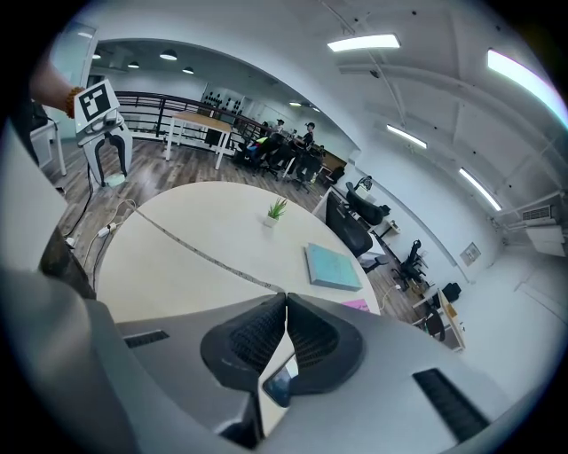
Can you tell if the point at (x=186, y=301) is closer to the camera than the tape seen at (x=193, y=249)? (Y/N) Y.
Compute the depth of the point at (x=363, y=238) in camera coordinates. Approx. 0.731 metres.
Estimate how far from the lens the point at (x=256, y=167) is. Approx. 2.922 metres.
